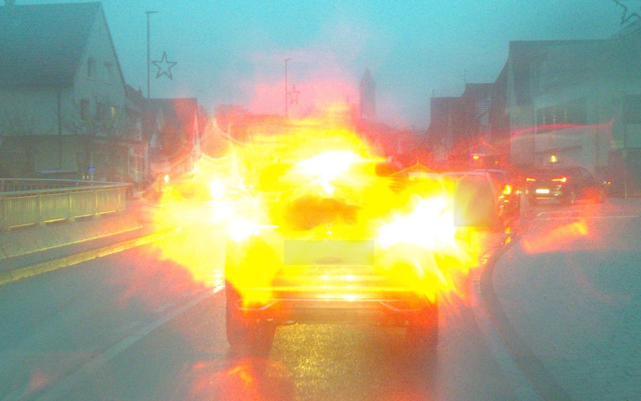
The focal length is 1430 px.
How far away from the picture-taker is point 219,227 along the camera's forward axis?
11417 millimetres

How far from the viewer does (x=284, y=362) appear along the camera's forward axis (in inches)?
444

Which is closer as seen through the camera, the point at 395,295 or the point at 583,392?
the point at 583,392

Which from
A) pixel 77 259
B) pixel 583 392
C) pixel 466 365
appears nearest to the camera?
pixel 583 392

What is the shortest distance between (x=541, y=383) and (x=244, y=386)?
227 cm

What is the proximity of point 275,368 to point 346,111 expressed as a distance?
6.78 ft

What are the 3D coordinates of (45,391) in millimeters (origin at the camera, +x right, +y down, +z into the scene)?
(-1883, 1301, 9802)

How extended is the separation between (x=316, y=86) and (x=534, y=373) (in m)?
2.77

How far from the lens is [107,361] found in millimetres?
11282

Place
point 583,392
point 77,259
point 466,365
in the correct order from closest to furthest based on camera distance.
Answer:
point 583,392
point 466,365
point 77,259

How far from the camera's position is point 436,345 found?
11468 millimetres

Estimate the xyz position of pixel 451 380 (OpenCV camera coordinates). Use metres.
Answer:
(1.00, 1.36, 10.96)

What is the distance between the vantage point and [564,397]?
384 inches

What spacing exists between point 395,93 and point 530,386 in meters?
2.54

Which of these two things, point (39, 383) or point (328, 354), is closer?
point (39, 383)

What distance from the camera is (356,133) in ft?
37.2

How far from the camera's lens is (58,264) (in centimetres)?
2227

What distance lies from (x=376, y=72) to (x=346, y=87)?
1.02 ft

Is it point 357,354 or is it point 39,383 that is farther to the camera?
point 357,354

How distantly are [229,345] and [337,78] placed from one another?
2.25 metres

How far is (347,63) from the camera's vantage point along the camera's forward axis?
11.2 metres

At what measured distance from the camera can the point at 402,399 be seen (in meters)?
11.1

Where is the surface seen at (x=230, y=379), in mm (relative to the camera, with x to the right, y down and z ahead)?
(-681, 1349, 10850)
